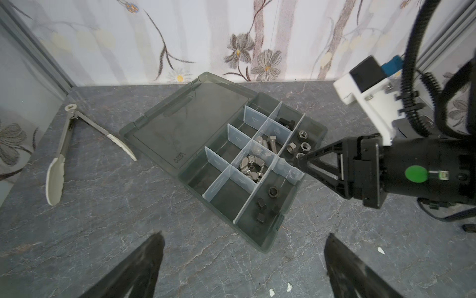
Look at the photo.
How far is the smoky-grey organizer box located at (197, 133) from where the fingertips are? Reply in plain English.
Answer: About 34.3 centimeters straight-line.
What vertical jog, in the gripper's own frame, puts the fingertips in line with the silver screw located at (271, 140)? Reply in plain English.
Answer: For the arm to point straight at the silver screw located at (271, 140), its up/down shift in the gripper's frame is 7.8 centimeters down.
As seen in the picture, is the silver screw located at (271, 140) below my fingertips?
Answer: No.
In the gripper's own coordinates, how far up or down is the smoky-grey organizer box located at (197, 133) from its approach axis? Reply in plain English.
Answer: For the arm to point straight at the smoky-grey organizer box located at (197, 133), its up/down shift in the gripper's own frame is 6.8 centimeters down.
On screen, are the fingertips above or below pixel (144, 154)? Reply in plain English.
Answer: In the image, the fingertips are below pixel (144, 154).
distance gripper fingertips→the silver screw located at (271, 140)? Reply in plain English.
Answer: The fingertips are 32.0 centimeters from the silver screw located at (271, 140).
